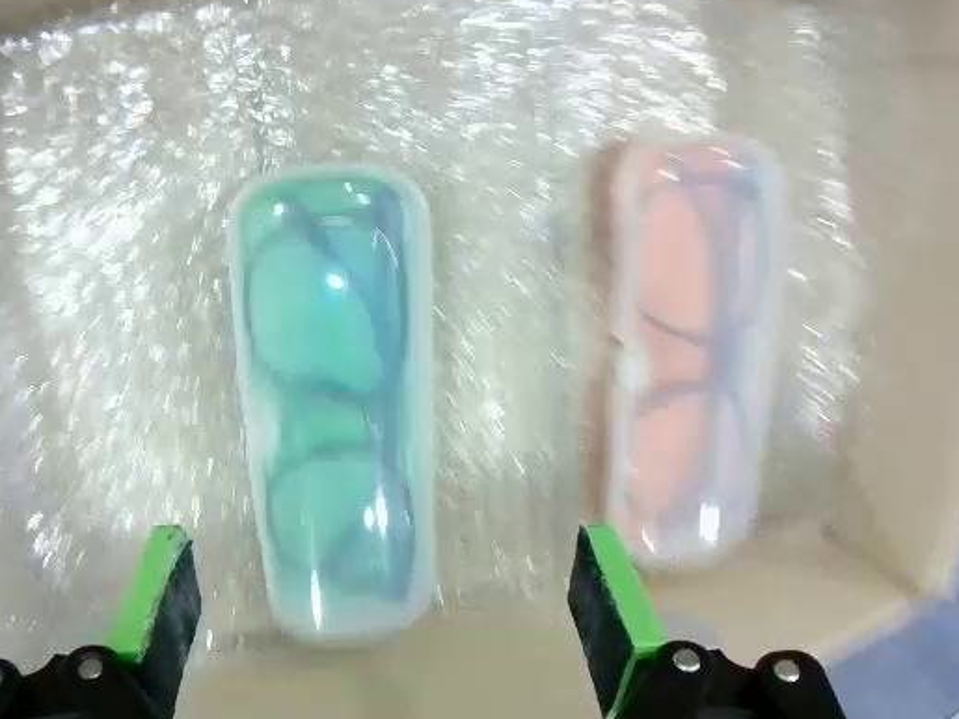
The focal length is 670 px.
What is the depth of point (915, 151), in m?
0.19
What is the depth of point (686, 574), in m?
0.25
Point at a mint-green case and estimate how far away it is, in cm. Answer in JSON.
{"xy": [334, 399], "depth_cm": 20.1}
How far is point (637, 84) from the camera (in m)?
0.21
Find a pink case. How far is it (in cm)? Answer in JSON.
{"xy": [695, 343], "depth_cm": 21.8}
